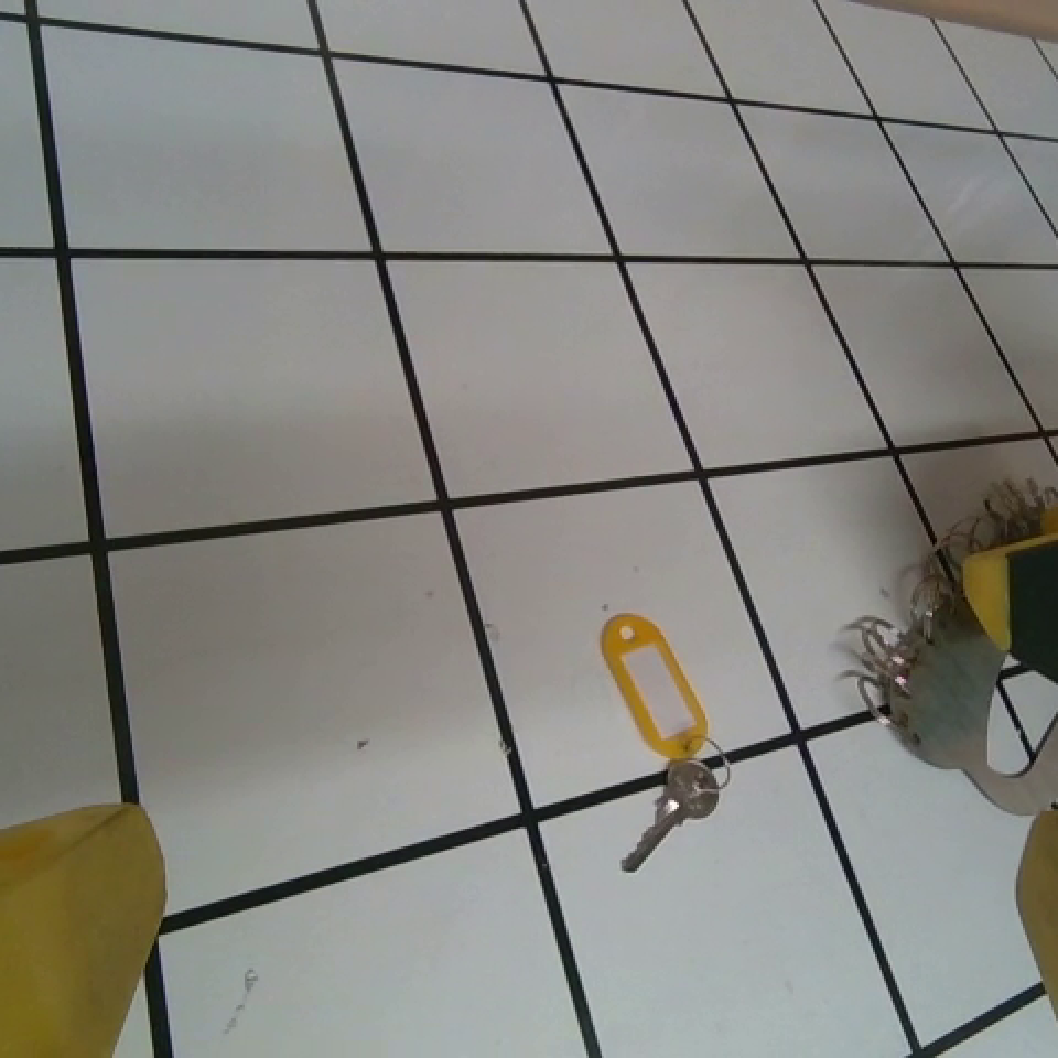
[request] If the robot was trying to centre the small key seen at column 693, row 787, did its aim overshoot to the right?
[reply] no
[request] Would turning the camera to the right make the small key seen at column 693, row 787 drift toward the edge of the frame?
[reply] no
